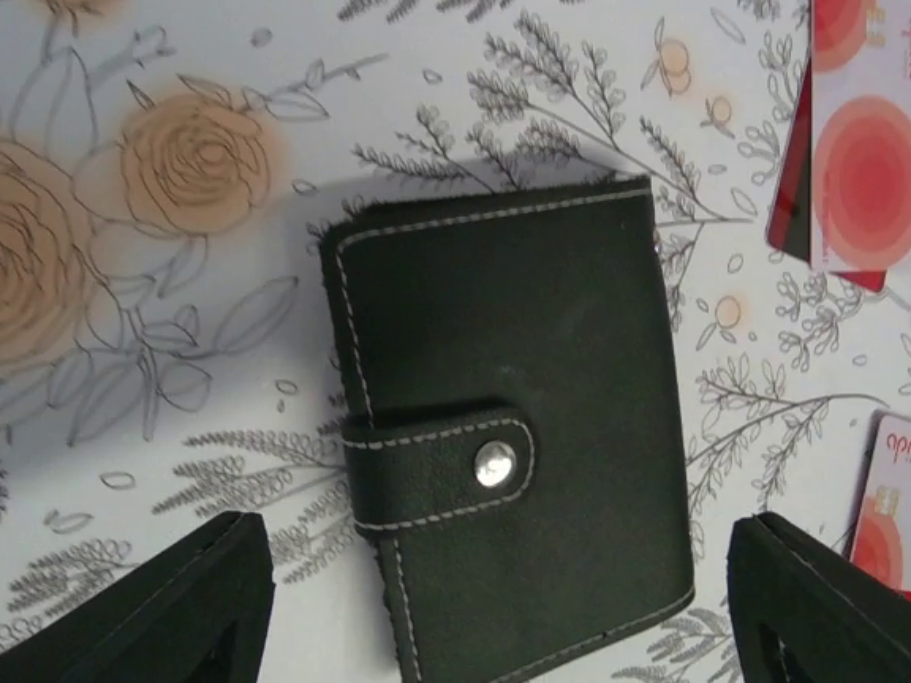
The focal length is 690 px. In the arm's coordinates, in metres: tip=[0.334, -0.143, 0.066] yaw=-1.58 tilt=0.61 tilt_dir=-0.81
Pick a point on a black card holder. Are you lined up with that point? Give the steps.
Black card holder: pixel (513, 437)
Where the gripper would land if lowered straight down: (408, 477)
Offset right in the picture: about 0.023 m
Offset up in the picture: about 0.005 m
Picture right, in the arm's axes = (cos(yaw), sin(yaw)) = (cos(-1.58), sin(-1.58)) = (-0.009, -1.000)
Picture up, in the arm's axes = (-sin(yaw), cos(yaw)) = (1.000, -0.009)
Move = offset right * picture right + offset up * picture up = 0.023 * (-0.009, -1.000) + 0.005 * (1.000, -0.009) = (0.005, -0.023) m
Target = tip + move = (0.334, -0.143) + (0.005, -0.023) = (0.339, -0.166) m
Distance to move = sqrt(0.005^2 + (-0.023)^2) = 0.024 m
Lined up (within 0.02 m)? 0.024 >= 0.02, so no
